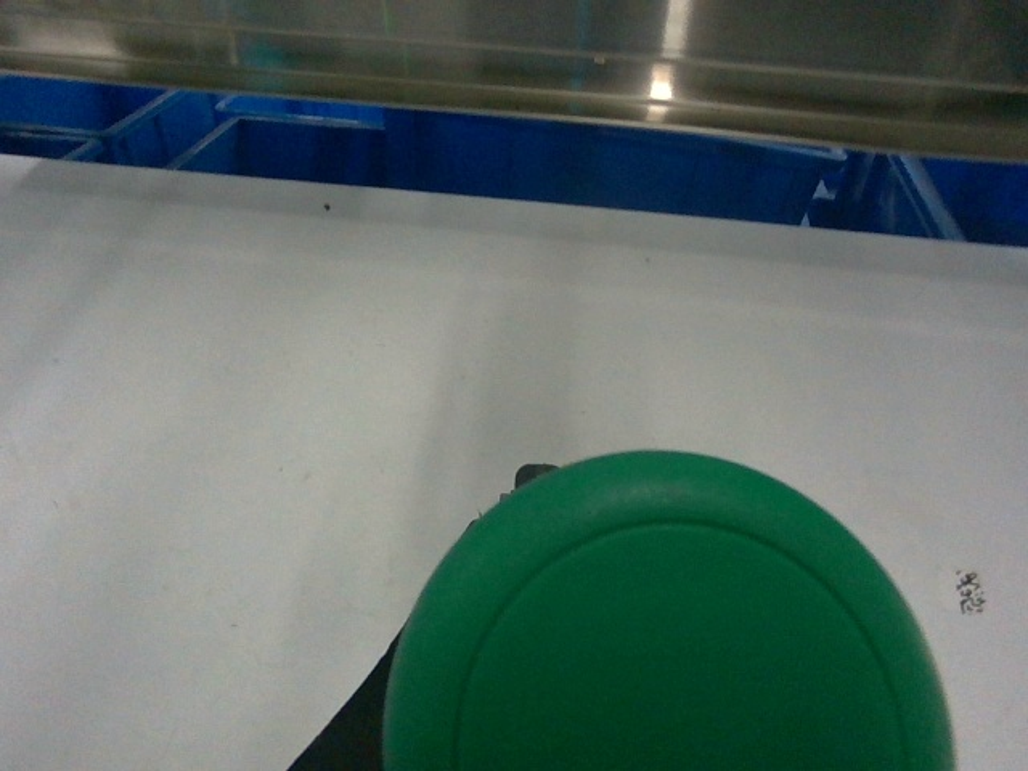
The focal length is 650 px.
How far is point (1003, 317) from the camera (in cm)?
37.2
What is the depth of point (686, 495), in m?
0.068
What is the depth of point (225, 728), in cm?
23.2
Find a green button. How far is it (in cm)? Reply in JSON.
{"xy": [667, 628], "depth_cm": 6.4}
